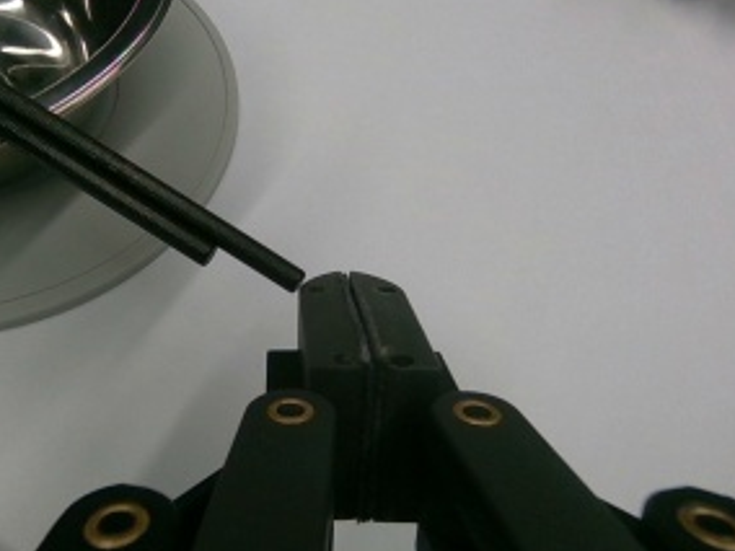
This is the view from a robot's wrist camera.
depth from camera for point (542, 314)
17.3 cm
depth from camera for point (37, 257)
14.0 cm
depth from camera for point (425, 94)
20.6 cm
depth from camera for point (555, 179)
20.1 cm
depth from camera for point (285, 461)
6.1 cm
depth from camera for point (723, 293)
19.2 cm
